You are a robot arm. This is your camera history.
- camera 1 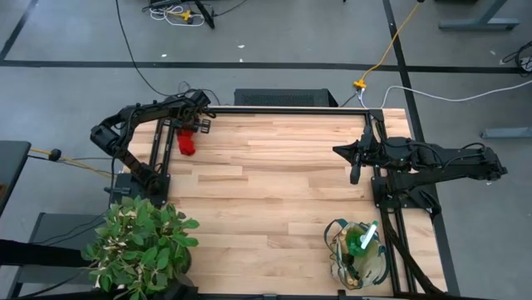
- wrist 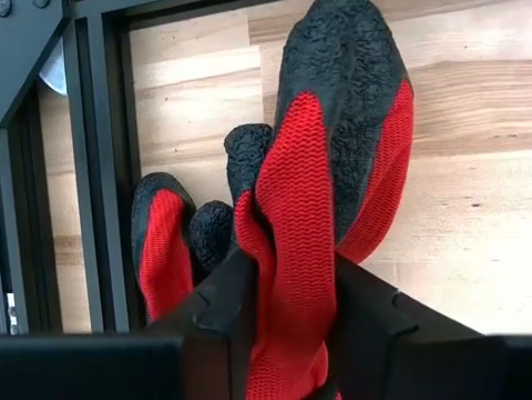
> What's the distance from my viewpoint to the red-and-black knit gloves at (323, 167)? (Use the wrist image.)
Around 2.9 inches
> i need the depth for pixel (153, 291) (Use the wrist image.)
Around 4.6 inches
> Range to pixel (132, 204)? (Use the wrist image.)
Around 6.1 inches
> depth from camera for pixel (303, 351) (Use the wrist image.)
Around 3.4 inches
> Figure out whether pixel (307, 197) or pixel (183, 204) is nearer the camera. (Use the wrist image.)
Pixel (307, 197)
